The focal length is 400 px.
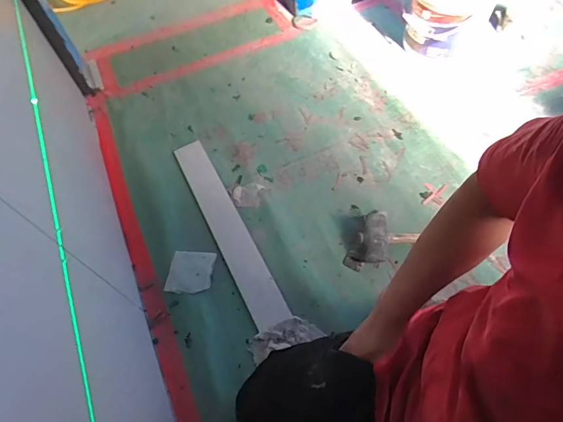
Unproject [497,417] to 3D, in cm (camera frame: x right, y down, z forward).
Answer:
(15.7, 15.0, 29.2)

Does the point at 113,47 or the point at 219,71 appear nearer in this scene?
the point at 219,71

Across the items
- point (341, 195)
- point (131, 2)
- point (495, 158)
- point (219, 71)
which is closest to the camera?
point (495, 158)

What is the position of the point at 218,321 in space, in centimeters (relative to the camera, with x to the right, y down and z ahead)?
(-14.5, 25.4, 92.5)

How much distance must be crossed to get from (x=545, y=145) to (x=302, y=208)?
2.488 ft

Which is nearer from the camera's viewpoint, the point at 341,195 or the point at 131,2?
the point at 341,195

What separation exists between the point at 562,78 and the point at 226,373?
4.286 feet

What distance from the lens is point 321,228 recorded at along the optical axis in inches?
40.20

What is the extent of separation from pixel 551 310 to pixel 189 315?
31.28 inches

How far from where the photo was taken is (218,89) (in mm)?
1243

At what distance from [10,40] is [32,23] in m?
0.082

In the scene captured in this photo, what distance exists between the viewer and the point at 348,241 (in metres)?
0.993

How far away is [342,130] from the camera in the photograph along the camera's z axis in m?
1.162

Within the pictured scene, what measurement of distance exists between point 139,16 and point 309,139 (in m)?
0.943

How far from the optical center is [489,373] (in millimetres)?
303

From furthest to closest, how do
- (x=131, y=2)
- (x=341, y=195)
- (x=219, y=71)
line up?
(x=131, y=2), (x=219, y=71), (x=341, y=195)

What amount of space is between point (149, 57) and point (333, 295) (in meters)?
1.008

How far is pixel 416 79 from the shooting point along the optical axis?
1.300m

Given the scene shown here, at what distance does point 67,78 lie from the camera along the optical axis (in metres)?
1.178

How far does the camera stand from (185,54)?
1.401m

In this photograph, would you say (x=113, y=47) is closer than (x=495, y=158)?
No

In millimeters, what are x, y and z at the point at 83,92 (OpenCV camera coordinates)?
(-625, -373, 1270)

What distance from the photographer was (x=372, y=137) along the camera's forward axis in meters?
1.142
